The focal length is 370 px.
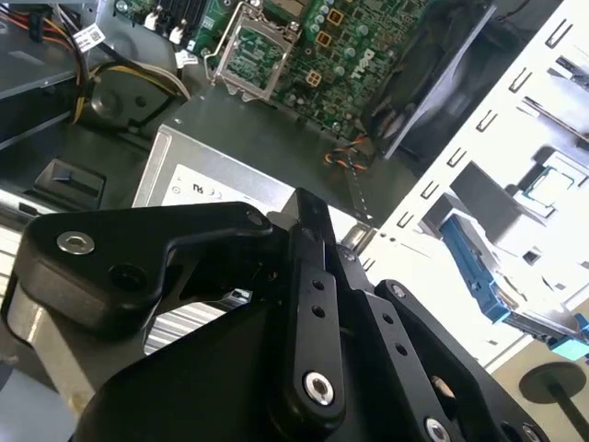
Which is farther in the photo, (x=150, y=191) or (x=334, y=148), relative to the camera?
(x=334, y=148)

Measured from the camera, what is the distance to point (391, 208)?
8.51 inches

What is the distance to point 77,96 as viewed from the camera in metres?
0.297

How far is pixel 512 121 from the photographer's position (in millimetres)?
342

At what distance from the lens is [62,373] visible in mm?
64

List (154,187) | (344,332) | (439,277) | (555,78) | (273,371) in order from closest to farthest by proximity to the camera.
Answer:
(273,371), (344,332), (154,187), (555,78), (439,277)

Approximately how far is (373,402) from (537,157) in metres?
0.381

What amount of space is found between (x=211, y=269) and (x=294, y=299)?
0.101ft

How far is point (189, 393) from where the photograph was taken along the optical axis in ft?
0.193

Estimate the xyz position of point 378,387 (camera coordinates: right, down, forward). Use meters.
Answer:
(0.017, 0.034, 0.074)

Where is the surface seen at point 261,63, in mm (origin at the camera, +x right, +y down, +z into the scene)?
(-28, -136, 315)

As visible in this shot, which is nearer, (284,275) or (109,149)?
(284,275)

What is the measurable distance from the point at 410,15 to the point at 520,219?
18.4 centimetres

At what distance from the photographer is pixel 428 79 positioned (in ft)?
0.662

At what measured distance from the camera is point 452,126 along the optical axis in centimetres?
19.2

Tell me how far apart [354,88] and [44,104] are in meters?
0.247

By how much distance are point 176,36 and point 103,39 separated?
5.7 cm

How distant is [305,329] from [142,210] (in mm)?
49

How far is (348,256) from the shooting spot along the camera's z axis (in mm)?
124

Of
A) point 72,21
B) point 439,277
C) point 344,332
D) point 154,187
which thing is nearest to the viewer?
point 344,332

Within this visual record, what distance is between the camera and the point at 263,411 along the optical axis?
2.45 inches

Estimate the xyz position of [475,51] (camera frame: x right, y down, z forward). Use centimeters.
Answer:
(9.2, -8.5, 18.2)

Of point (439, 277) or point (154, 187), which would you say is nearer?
point (154, 187)
